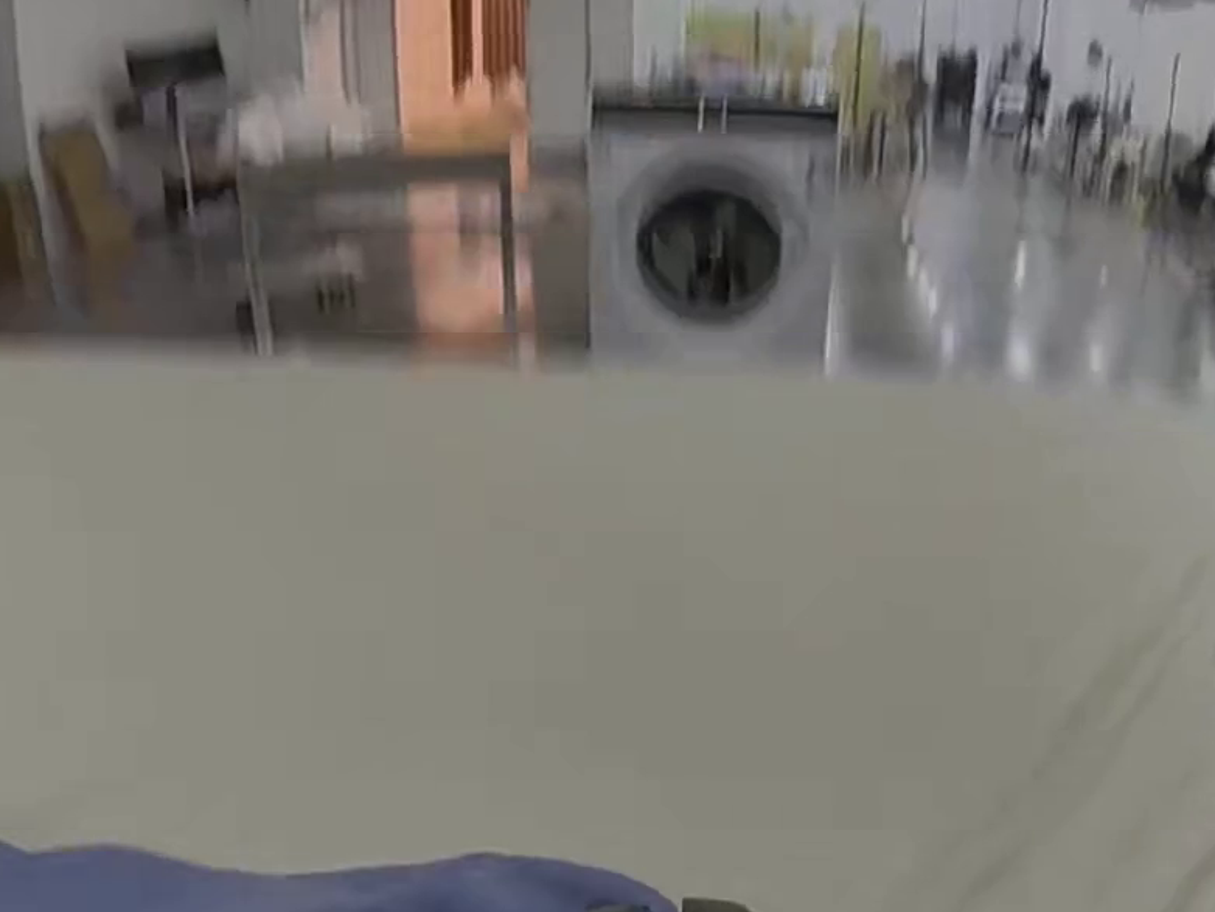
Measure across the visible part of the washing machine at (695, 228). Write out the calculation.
Actual span ≈ 58.7 cm
Edges: (590, 227), (834, 230)
Apparent span = √((834 − 590)² + (230 − 227)²) = 244 px
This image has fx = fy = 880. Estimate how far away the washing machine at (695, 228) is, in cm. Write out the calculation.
Distance from the camera = focal length × actual span / apparent span = 880 × 58.7 / 244 = 211.7 cm
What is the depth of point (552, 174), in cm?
631.5
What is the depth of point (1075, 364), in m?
3.022
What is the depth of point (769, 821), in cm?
44.5
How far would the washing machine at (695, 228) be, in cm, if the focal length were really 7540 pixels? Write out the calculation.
Distance from the camera = focal length × actual span / apparent span = 7540 × 58.7 / 244 = 1813.9 cm
